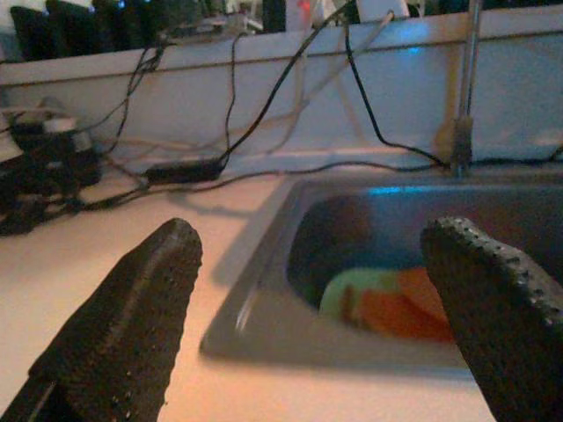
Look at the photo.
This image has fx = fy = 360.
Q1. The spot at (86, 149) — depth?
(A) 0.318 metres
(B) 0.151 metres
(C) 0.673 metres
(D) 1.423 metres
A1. (C)

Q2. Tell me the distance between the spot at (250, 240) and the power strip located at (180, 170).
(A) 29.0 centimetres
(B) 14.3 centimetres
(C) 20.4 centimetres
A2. (A)

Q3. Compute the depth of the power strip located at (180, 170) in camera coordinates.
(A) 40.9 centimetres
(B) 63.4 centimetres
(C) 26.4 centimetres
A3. (B)

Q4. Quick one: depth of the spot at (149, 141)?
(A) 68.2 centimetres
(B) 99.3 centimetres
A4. (A)

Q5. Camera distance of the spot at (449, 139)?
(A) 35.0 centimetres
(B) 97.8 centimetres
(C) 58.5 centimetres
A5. (C)

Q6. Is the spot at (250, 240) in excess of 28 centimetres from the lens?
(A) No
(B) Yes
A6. (B)

